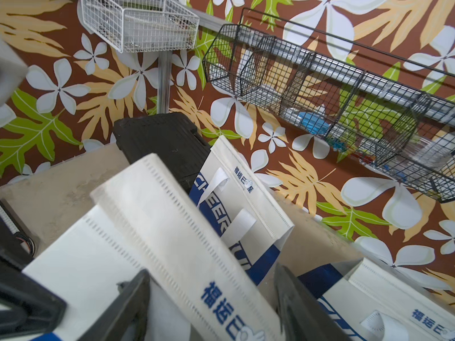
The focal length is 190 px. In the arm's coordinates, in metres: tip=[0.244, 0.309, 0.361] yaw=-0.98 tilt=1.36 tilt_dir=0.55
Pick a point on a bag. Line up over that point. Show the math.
Bag: pixel (247, 218)
Going straight down, the gripper lands at: (214, 279)
Offset right in the picture ≈ 0.072 m
Offset up in the picture ≈ 0.132 m
Picture right, in the arm's axes = (cos(yaw), sin(yaw)) = (cos(-0.98), sin(-0.98)) = (0.557, -0.830)
Picture up, in the arm's axes = (-sin(yaw), cos(yaw)) = (0.830, 0.557)
Move = offset right · picture right + offset up · picture up = 0.072 · (0.557, -0.830) + 0.132 · (0.830, 0.557) = (0.150, 0.014) m
New position = tip + move = (0.244, 0.309) + (0.150, 0.014) = (0.394, 0.323) m
Length of the move = √(0.150² + 0.014²) = 0.151 m
Lined up before the move (within 0.02 m)? 0.151 ≥ 0.02, so no
